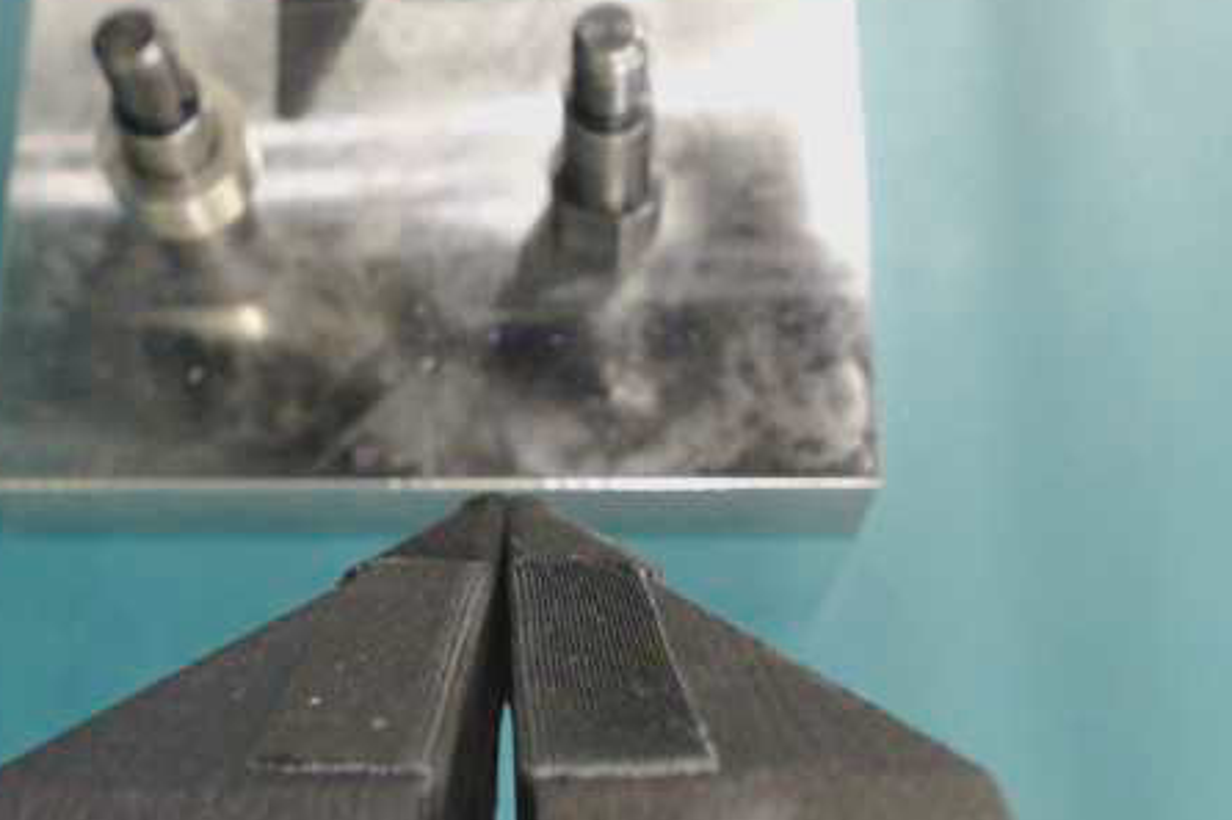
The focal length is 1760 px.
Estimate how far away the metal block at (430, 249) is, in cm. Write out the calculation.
True size ≈ 14.6 cm
Edges: (6, 249), (868, 249)
Size in the image = 868 − 6 = 862 px
Depth = focal length × true size ÷ size in the image = 1760 × 14.6 ÷ 862 = 29.8 cm
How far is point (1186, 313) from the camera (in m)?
0.31
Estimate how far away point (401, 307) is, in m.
0.29
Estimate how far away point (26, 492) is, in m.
0.29
